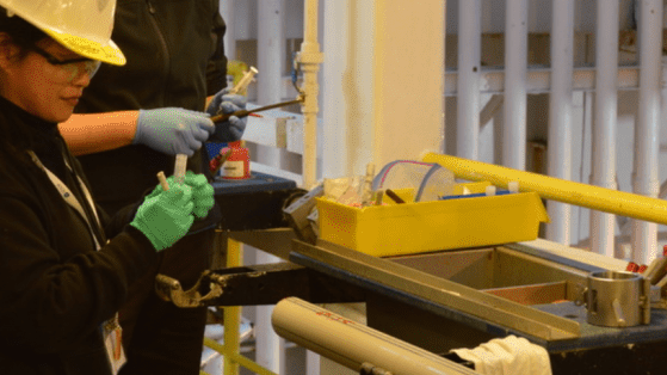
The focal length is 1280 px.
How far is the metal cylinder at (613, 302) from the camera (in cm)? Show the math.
Endpoints: (584, 298), (650, 298)
Real span ≈ 11.5 cm
Span in pixels = 650 - 584 = 66 px
Depth = focal length * real span / span in pixels = 1280 * 11.5 / 66 = 223.0 cm
